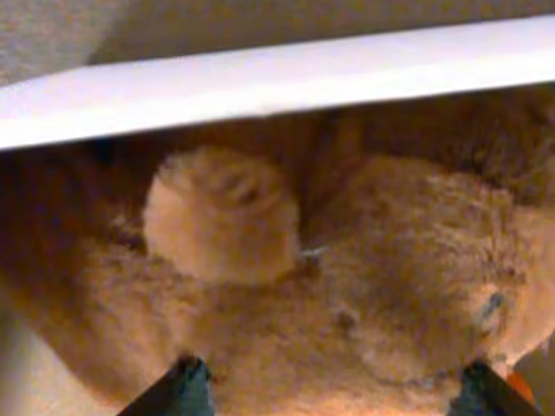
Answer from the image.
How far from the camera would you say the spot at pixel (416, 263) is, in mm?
That's 88 millimeters.

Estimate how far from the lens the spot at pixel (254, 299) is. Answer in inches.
Around 3.7 inches.

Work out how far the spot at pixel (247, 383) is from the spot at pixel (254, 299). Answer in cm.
I get 1.8 centimeters.

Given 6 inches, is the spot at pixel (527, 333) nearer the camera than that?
Yep.

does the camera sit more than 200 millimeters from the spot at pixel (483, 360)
Nope.

